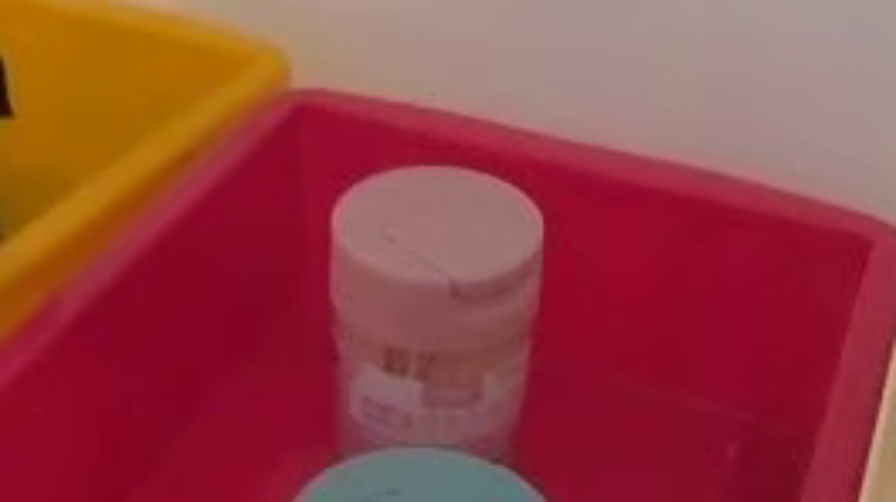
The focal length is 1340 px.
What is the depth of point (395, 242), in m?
0.304
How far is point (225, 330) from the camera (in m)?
0.375
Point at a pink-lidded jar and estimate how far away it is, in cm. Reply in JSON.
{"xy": [436, 245], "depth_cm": 30.3}
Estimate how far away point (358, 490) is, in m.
0.237
